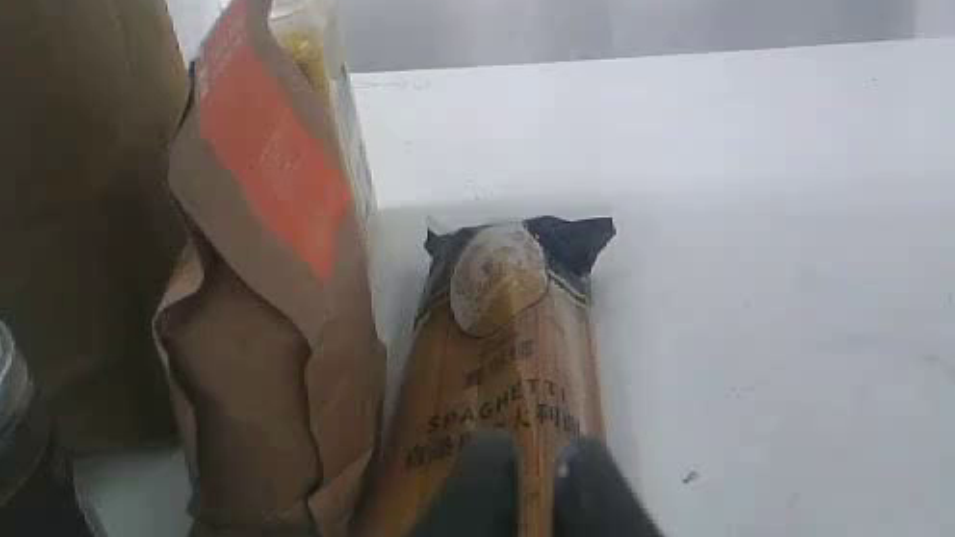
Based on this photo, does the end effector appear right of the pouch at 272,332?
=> Yep
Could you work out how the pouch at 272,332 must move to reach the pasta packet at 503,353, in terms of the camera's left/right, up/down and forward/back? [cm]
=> 6.7 centimetres to the right / 1.5 centimetres down / 8.2 centimetres forward
